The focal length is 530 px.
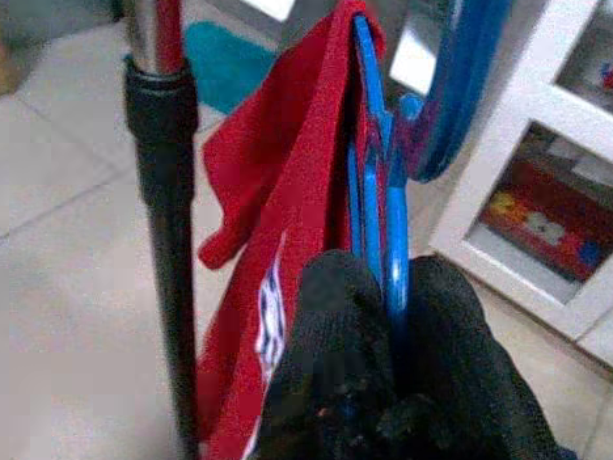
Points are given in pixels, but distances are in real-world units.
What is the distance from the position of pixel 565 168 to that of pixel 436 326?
2.988 ft

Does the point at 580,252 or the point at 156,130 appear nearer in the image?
the point at 156,130

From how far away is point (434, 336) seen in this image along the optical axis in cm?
6.9

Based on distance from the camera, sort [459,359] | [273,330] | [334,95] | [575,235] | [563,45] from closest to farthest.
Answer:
1. [459,359]
2. [334,95]
3. [273,330]
4. [563,45]
5. [575,235]

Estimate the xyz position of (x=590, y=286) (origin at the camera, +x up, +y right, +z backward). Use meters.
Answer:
(-0.099, 0.500, -0.895)

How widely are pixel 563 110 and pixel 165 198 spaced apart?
709 mm

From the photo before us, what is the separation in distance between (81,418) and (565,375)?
2.776 ft

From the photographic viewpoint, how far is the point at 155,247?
299 mm

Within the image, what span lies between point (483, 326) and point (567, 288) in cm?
104.9

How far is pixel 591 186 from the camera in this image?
85.4cm

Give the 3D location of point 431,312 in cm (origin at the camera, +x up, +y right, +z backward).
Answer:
(-1.1, 1.7, -7.2)

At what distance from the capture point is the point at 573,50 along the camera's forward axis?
763 mm

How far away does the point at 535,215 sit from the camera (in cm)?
106.7

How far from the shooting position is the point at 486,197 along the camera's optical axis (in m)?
0.944

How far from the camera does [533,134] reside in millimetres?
876

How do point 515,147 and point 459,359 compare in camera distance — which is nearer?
point 459,359

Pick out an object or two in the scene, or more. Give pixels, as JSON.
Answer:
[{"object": "blue hanger", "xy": [376, 215]}]

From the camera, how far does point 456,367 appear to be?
2.53 inches
